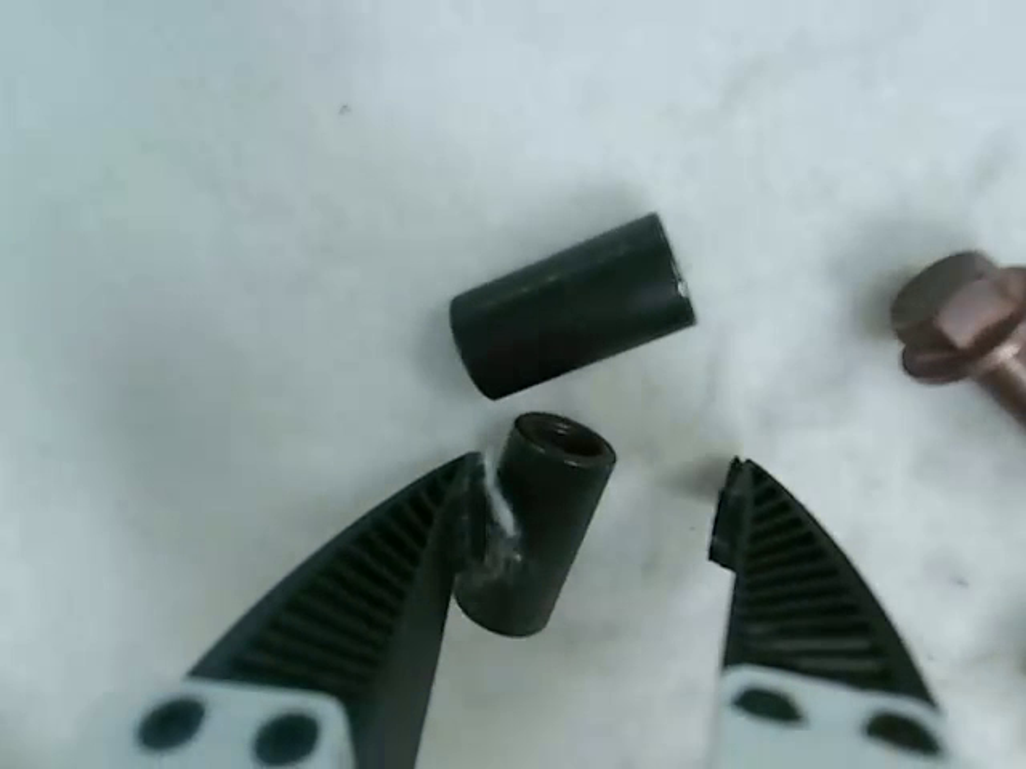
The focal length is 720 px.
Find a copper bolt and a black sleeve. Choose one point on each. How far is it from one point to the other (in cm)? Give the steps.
Copper bolt: at (959, 318), depth ~ 11.9 cm
Black sleeve: at (536, 521), depth ~ 12.7 cm
Offset in the image plane ~ 7.8 cm
Depth offset = 12.7 - 11.9 = 0.8 cm
Total distance = sqrt(offset in the image plane**2 + depth offset**2) = sqrt(7.8**2 + 0.8**2) = 7.8 cm
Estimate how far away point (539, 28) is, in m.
0.129
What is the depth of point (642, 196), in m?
0.134
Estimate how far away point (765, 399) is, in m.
0.142
